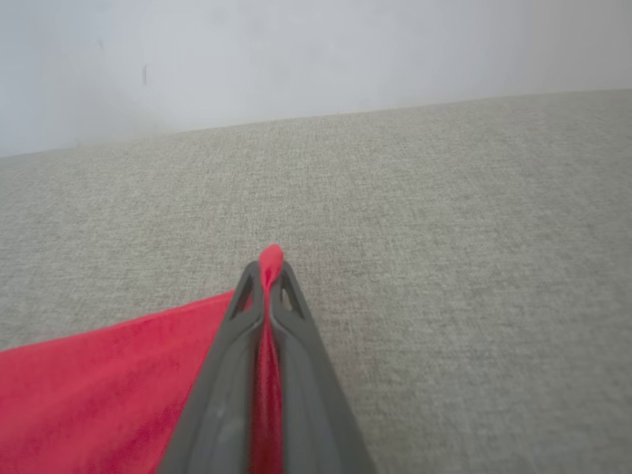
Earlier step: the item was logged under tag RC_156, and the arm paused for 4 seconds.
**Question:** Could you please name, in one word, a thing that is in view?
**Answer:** Gripper

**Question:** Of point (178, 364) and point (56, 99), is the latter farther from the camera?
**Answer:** yes

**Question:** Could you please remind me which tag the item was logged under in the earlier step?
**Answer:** Tag RC_156

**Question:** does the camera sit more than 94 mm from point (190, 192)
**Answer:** yes

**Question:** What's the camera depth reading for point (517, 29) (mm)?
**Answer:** 345

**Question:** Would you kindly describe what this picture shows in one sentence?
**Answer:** A dark grey gripper holds a bit of red cloth-like material between its tips, with more of it at the lower left, in front of a grey textured surface and a pale area beyond.

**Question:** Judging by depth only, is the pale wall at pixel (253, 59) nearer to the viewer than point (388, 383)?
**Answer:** no

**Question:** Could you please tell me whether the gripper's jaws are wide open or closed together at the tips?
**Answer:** The gripper's jaws are closed together at the tips.

